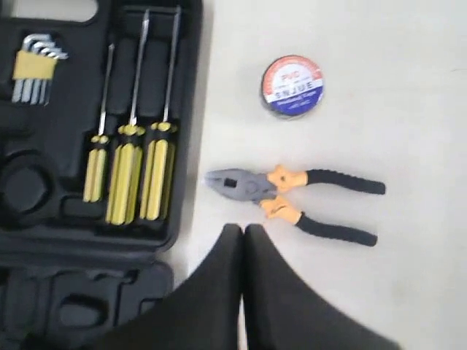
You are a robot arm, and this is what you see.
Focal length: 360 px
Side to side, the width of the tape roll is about 5 centimetres.
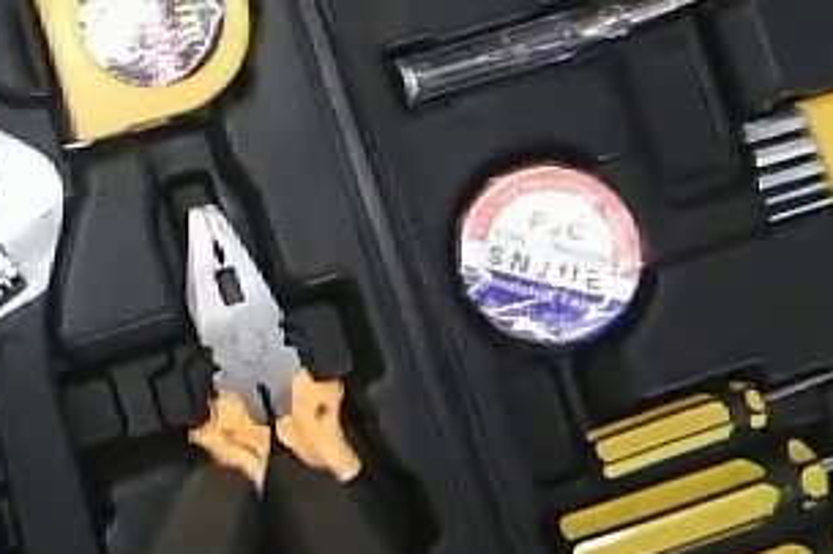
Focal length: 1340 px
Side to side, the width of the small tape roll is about 5 centimetres.
